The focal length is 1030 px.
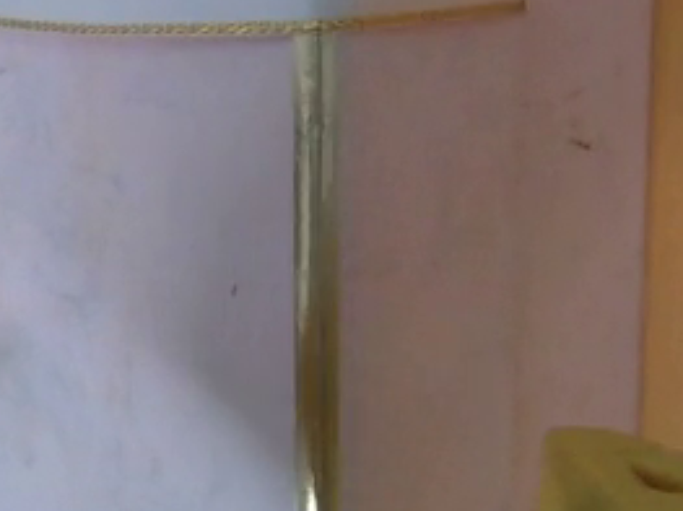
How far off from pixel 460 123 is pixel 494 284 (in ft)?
0.062

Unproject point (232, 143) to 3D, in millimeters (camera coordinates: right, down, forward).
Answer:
(-10, -10, 90)

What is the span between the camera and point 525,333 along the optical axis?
115 mm

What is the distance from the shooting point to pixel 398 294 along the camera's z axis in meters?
0.094

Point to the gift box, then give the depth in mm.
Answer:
(68, 141), 107 mm

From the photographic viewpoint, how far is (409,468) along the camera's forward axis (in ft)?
0.327

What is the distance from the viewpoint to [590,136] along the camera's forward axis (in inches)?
4.80

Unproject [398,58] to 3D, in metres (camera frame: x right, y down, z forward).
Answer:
(0.005, -0.017, 0.088)

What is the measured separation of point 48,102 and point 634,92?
0.074 m

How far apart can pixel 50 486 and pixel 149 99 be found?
52 millimetres

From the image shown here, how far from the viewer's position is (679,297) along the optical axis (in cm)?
14.4

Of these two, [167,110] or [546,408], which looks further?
[546,408]

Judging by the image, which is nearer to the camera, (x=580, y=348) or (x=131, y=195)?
(x=131, y=195)

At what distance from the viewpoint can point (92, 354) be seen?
11.2cm

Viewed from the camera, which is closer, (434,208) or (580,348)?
(434,208)

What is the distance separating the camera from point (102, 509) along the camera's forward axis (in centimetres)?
11.5

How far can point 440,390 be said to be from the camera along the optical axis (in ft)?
0.334
